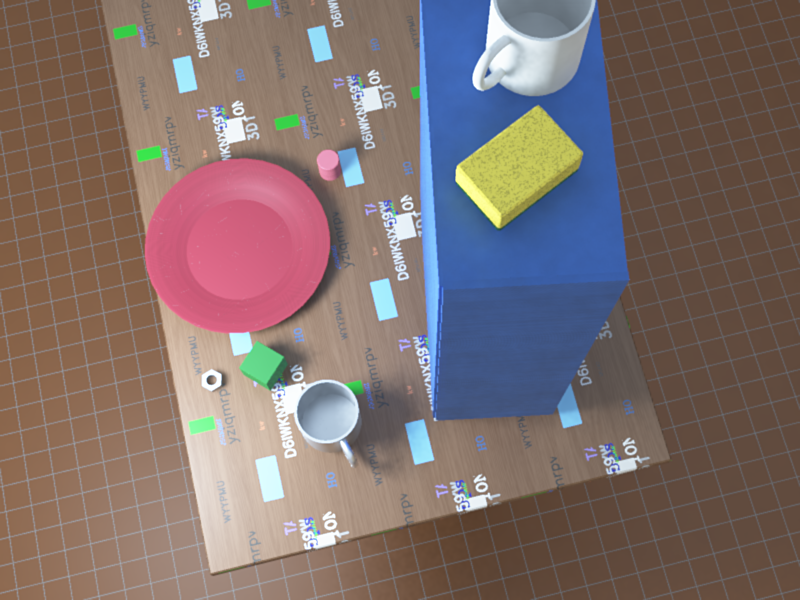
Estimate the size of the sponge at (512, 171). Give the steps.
True span ≈ 10.0 cm
Opposite edges: (473, 202), (564, 132)
Apparent span = √((564 − 473)² + (202 − 132)²) = 115 px
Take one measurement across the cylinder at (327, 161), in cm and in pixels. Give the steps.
True span ≈ 4.4 cm
Opposite edges: (325, 150), (332, 179)
Apparent span = √((332 − 325)² + (179 − 150)²) = 30 px
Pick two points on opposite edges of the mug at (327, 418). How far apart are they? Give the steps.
True span ≈ 9.5 cm
Opposite edges: (325, 451), (330, 380)
Apparent span = √((330 − 325)² + (451 − 380)²) = 71 px
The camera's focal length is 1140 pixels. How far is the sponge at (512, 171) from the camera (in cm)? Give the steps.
Distance = focal length × true span / apparent span = 1140 × 10.0 / 115 = 99.1 cm
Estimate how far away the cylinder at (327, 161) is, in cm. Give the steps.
Distance = focal length × true span / apparent span = 1140 × 4.4 / 30 = 167.2 cm
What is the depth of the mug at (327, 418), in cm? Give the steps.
Distance = focal length × true span / apparent span = 1140 × 9.5 / 71 = 152.5 cm
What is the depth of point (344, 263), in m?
1.655
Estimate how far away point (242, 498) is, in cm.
156.0
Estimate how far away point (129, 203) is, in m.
2.335
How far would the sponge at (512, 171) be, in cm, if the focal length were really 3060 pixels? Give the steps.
Distance = focal length × true span / apparent span = 3060 × 10.0 / 115 = 266.1 cm
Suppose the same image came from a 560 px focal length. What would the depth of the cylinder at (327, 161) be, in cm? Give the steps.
Distance = focal length × true span / apparent span = 560 × 4.4 / 30 = 82.1 cm
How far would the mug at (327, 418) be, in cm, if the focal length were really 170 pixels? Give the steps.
Distance = focal length × true span / apparent span = 170 × 9.5 / 71 = 22.7 cm
